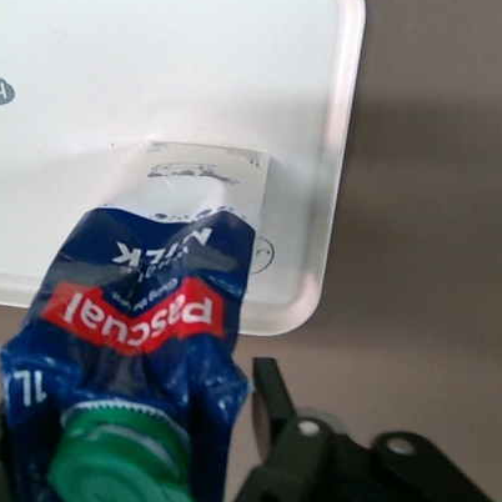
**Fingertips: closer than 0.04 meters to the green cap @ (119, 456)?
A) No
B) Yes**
A

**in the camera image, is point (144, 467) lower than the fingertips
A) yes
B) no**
A

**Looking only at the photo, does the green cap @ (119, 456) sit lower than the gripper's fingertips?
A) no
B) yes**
B

